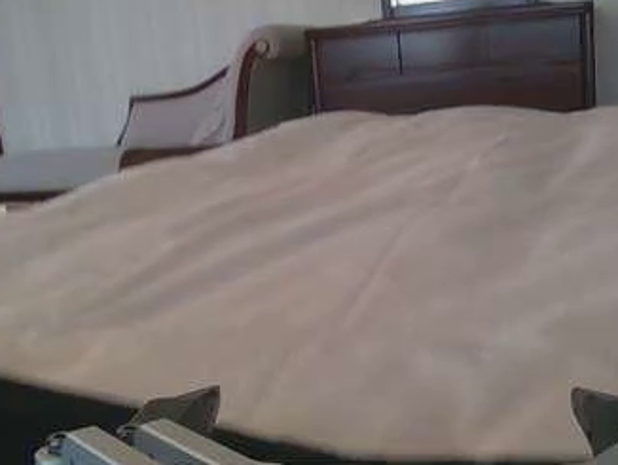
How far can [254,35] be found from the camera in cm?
293.6

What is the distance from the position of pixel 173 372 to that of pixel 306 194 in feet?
1.36

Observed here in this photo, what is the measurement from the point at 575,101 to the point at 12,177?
2.47 meters

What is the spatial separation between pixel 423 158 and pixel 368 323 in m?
0.51

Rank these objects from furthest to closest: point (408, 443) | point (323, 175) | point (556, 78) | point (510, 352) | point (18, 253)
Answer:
point (556, 78)
point (323, 175)
point (18, 253)
point (510, 352)
point (408, 443)

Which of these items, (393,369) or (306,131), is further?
(306,131)

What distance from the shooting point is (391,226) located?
563 millimetres

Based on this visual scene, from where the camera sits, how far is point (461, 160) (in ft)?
2.70

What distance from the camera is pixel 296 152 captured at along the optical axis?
1.21 meters

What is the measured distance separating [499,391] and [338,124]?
3.784 feet

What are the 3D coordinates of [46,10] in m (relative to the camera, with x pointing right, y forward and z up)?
(-1.397, 4.074, 1.188)

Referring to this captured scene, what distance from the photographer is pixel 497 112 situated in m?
1.33

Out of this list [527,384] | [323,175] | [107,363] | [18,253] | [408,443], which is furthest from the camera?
[323,175]

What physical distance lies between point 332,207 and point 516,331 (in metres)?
0.32

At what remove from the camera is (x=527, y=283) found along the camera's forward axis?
43.0 centimetres

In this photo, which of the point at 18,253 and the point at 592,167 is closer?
the point at 18,253

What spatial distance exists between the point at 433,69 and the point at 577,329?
272.3 cm

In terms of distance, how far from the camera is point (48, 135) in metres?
4.25

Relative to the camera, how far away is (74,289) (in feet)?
1.79

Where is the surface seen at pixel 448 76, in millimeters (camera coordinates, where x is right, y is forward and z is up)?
(561, 2944, 622)

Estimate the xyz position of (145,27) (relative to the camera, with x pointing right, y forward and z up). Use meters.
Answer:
(-0.837, 3.895, 1.056)

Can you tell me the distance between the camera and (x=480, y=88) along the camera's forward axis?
290.7cm

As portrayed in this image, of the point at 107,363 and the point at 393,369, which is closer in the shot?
the point at 393,369
